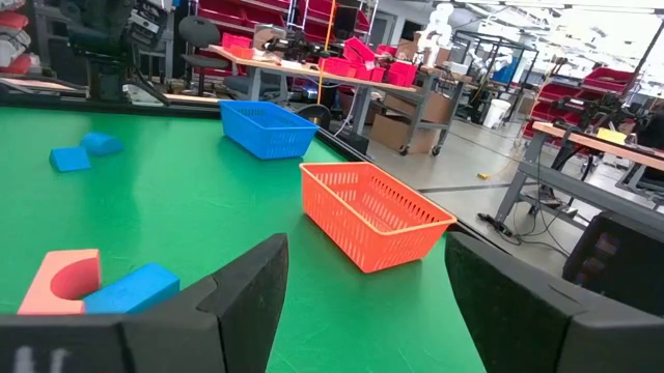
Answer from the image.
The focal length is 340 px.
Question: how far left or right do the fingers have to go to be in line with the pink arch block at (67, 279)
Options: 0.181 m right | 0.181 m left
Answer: 0.181 m left

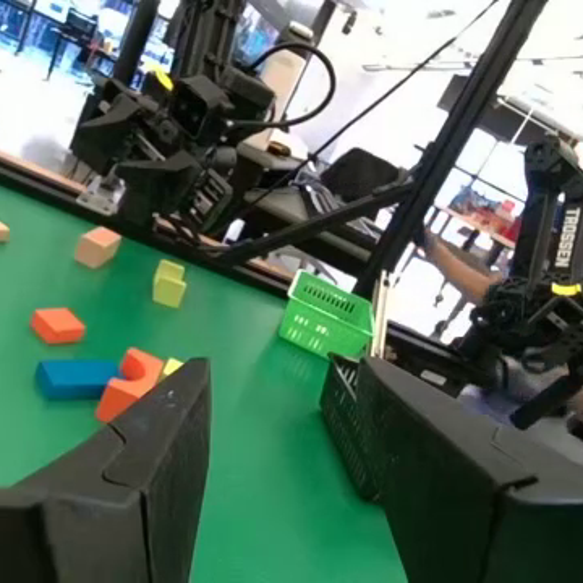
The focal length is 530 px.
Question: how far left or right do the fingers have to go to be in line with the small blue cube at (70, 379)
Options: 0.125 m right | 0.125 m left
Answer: 0.125 m left

